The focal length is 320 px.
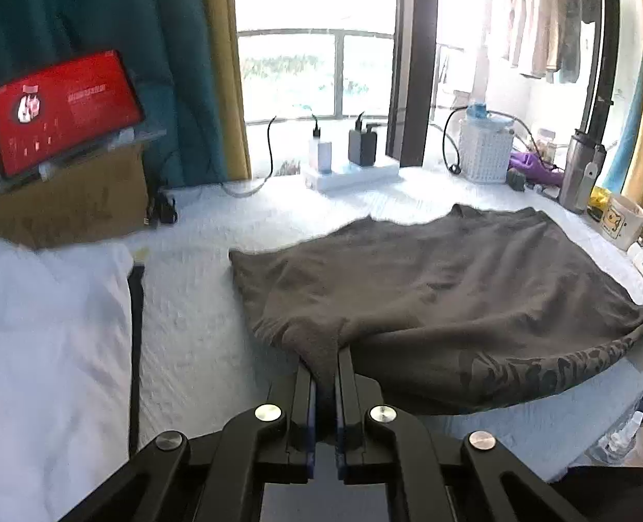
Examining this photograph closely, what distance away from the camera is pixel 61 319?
22.8 cm

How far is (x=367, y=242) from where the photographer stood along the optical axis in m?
0.404

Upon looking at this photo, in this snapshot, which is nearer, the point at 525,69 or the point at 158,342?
the point at 158,342

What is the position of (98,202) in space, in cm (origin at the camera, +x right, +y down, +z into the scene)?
(-30.6, -8.3, 35.2)

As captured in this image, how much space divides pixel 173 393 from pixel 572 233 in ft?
2.105

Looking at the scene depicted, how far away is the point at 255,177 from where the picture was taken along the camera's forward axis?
23.08 inches

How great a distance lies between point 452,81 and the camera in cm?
207.4

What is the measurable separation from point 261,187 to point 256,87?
1.619 m

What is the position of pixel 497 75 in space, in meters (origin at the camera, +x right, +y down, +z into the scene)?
(1.346, -1.441, 1.853)

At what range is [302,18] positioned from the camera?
60.04 inches

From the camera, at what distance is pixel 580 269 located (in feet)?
1.098

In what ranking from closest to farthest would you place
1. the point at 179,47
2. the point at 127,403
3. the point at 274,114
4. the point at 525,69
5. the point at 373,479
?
the point at 373,479, the point at 127,403, the point at 179,47, the point at 525,69, the point at 274,114

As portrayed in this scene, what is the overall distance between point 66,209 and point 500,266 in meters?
0.577

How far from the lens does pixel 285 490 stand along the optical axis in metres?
0.173

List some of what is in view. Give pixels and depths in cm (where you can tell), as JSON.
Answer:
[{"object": "power strip", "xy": [353, 175], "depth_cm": 55.3}, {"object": "table", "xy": [202, 321], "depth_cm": 29.4}, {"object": "garment", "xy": [434, 286], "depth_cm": 33.7}, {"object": "pillow", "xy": [35, 358]}]

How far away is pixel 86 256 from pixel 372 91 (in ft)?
7.046

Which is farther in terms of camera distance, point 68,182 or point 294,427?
point 68,182

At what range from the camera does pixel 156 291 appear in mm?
324
